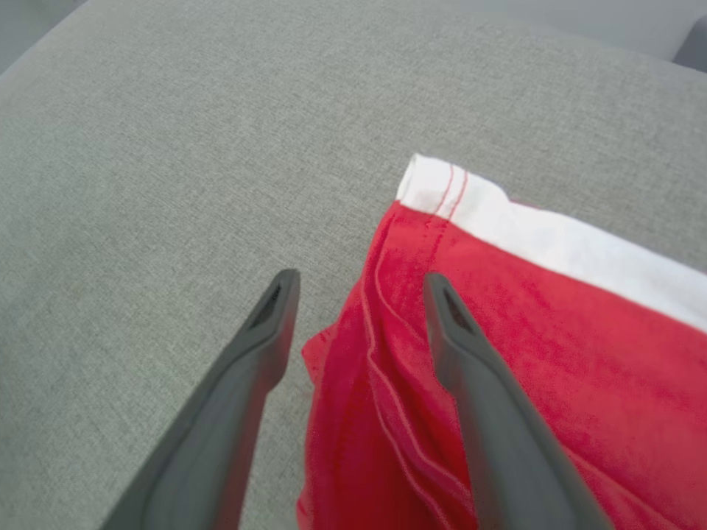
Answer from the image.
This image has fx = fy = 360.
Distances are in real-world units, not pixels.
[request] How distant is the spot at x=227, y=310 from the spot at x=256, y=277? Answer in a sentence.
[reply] The 3D distance between the spot at x=256, y=277 and the spot at x=227, y=310 comes to 0.8 inches.
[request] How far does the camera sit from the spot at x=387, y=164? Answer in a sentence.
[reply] The camera is separated from the spot at x=387, y=164 by 7.5 inches.
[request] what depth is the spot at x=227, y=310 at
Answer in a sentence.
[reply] As far as I can tell, the spot at x=227, y=310 is 6.9 inches from the camera.
